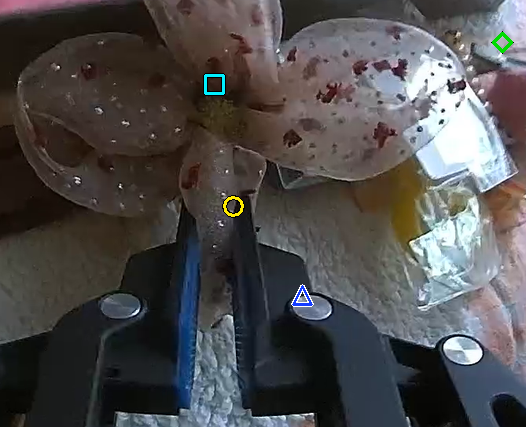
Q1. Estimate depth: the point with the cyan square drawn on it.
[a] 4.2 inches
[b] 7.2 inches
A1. [a] 4.2 inches

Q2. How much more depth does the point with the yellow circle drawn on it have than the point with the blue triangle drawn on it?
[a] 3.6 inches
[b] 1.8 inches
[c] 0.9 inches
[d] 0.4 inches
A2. [c] 0.9 inches

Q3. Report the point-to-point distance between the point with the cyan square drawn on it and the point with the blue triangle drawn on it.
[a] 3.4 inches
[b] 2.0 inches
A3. [b] 2.0 inches

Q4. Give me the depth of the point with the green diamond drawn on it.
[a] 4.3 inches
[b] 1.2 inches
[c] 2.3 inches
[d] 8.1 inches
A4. [d] 8.1 inches

